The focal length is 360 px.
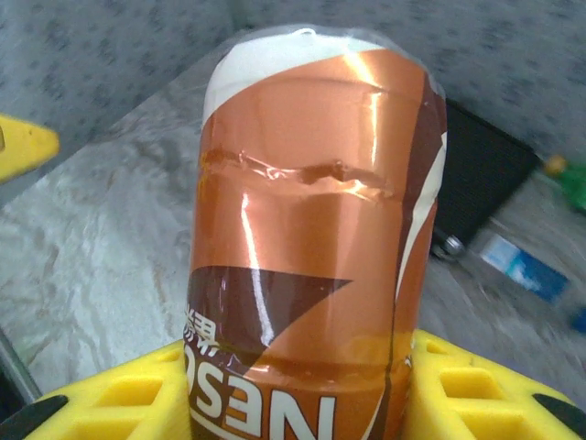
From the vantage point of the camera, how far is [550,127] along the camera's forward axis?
1.663ft

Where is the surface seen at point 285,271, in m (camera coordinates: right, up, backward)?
(-0.002, -0.009, -0.064)

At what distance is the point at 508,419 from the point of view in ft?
0.188

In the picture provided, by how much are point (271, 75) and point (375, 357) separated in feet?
0.187

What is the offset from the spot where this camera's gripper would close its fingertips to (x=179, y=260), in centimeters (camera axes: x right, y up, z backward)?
(-17.5, -2.6, -45.1)

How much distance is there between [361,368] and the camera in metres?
0.063

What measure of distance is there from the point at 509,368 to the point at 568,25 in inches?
16.11

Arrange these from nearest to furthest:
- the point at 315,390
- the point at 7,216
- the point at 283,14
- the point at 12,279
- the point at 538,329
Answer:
the point at 315,390, the point at 538,329, the point at 12,279, the point at 7,216, the point at 283,14

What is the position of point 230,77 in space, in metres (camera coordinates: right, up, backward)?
(-0.014, 0.030, -0.076)

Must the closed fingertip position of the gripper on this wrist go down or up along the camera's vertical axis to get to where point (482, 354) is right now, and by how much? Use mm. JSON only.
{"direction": "down", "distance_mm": 130}

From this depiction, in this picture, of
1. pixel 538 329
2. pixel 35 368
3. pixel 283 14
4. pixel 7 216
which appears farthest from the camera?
pixel 283 14

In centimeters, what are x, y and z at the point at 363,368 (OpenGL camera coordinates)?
(1.2, -2.6, -6.3)

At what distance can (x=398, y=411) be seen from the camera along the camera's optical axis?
6.7cm

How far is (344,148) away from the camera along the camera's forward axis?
0.218ft

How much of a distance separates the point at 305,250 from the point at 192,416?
0.124 feet

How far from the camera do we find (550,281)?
41.8cm

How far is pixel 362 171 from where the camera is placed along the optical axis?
0.066 metres

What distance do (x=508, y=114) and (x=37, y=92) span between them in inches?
30.51

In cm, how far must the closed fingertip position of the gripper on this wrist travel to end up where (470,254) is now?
42.9

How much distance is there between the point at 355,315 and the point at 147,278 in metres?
0.531

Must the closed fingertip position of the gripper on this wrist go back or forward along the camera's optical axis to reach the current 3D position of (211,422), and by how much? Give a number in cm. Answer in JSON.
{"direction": "back", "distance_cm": 2.8}

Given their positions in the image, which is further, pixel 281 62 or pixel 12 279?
pixel 12 279

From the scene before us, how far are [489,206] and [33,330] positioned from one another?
66.2cm

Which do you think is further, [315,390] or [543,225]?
[543,225]

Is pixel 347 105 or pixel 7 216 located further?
pixel 7 216

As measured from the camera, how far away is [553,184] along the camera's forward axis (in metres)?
0.538

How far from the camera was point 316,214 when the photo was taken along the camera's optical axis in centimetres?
6.5
